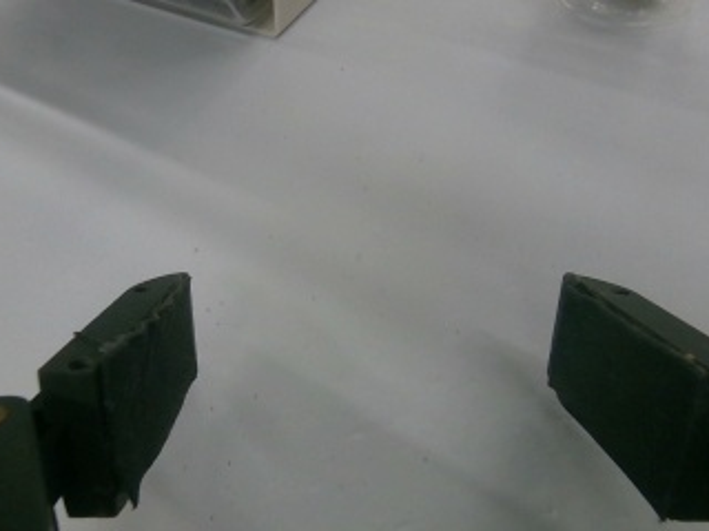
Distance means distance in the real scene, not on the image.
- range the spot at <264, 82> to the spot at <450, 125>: 7cm
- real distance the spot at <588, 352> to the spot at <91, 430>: 8cm
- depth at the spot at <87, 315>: 12cm
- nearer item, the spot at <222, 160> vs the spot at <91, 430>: The spot at <91, 430>
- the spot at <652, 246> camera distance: 13cm
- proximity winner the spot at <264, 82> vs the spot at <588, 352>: The spot at <588, 352>
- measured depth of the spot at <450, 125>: 16cm
